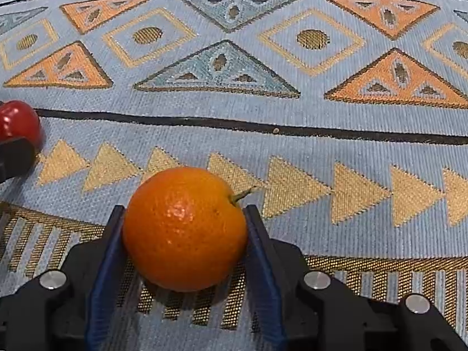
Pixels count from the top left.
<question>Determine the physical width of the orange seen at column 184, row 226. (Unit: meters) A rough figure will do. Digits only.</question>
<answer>0.04</answer>
